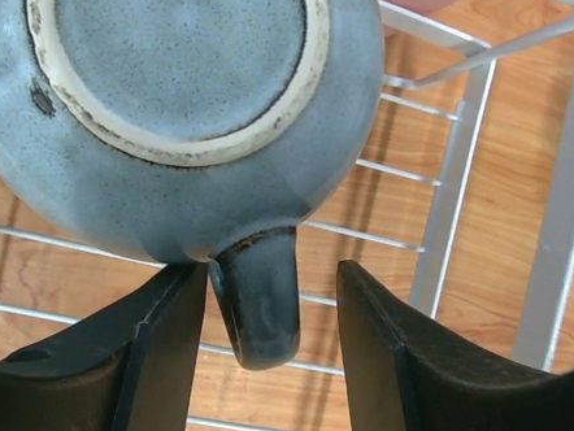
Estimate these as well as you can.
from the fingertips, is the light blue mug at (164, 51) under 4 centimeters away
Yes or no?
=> No
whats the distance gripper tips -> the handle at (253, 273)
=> 0.039 meters in a straight line.
